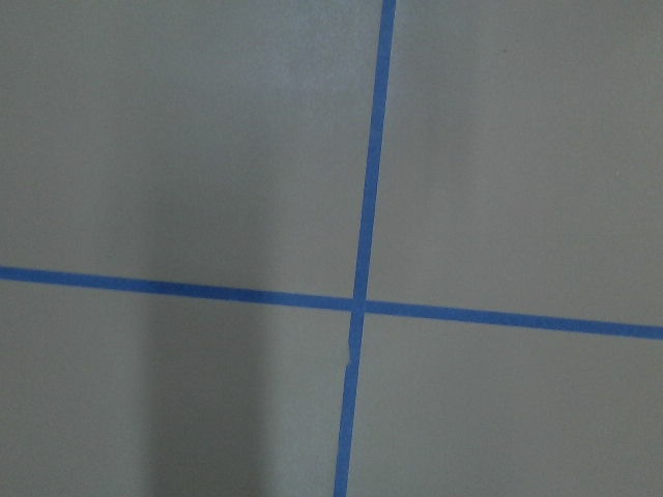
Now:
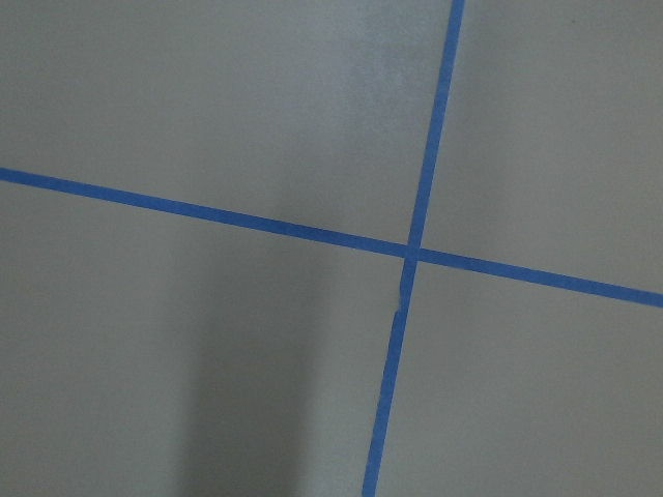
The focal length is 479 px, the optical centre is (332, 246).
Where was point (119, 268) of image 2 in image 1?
[58, 351]
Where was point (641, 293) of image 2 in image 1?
[582, 323]
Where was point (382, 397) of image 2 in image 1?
[340, 450]
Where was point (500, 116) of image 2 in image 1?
[436, 158]
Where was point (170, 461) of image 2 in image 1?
out of view
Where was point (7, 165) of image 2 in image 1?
out of view
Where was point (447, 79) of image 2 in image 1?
[379, 123]
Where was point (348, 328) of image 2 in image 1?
[301, 387]
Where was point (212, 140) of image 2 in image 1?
[141, 207]
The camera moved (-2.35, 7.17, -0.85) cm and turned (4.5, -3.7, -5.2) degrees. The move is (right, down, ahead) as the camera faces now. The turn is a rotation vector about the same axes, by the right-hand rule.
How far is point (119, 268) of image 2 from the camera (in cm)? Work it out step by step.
In image 1: (58, 351)
Lens distortion: small
Without the rotation = (58, 351) rotated by (-4.5, 3.7, 5.2) degrees = (83, 363)
Disparity in y = 363 − 268 = 95 px
Pixels from centre = 363 − 246 = 117 px
Depth = (focal length × move down − pixels from centre × move ahead) ÷ disparity = (479 × 7.17 − 117 × (-0.85)) ÷ 95 = (3434.43 − (-99.45)) ÷ 95 = 3533.88 ÷ 95 = 37.2 cm
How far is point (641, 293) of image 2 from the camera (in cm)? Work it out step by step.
In image 1: (582, 323)
Lens distortion: small
Without the rotation = (582, 323) rotated by (-4.5, 3.7, 5.2) degrees = (617, 391)
Disparity in y = 391 − 293 = 98 px
Pixels from centre = 391 − 246 = 145 px
Depth = (focal length × move down − pixels from centre × move ahead) ÷ disparity = (479 × 7.17 − 145 × (-0.85)) ÷ 98 = (3434.43 − (-123.25)) ÷ 98 = 3557.68 ÷ 98 = 36.3 cm
